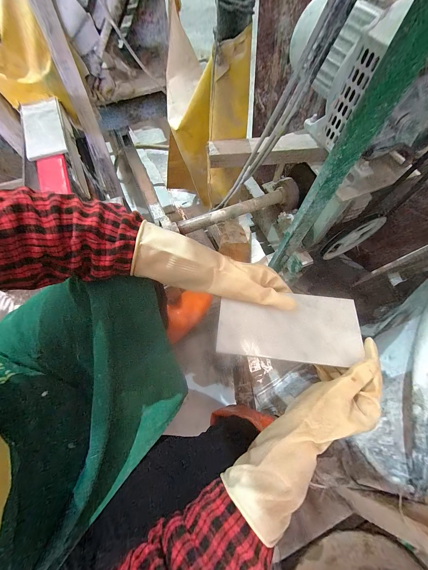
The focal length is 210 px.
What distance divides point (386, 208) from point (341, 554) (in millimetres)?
862

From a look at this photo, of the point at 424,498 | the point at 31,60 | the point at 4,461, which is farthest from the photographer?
the point at 31,60

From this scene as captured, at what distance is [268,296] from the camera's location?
0.295 metres

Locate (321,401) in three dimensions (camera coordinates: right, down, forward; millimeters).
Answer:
(133, 143, 253)

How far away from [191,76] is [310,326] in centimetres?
92.7

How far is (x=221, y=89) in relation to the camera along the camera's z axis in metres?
0.500

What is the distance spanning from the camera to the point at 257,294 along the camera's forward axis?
0.949ft

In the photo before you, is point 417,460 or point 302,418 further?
point 417,460

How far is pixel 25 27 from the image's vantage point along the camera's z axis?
62.0cm

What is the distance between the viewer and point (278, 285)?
1.034ft

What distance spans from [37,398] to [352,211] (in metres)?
0.857

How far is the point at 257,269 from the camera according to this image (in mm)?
298

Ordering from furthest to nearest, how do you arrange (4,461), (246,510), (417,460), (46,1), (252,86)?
(252,86)
(46,1)
(417,460)
(246,510)
(4,461)

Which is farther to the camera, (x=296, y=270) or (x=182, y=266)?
(x=296, y=270)

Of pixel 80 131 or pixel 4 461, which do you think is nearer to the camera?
pixel 4 461

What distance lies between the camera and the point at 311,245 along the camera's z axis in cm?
72.9

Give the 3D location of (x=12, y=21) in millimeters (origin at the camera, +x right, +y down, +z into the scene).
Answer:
(-606, -792, 619)

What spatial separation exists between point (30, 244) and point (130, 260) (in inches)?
3.73

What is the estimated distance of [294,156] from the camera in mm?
582

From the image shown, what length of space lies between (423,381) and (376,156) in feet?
1.789

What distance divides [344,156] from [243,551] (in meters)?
0.480

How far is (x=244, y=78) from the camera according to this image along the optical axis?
0.483 metres

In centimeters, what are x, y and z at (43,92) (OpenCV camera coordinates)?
(-50.2, -56.8, 60.7)
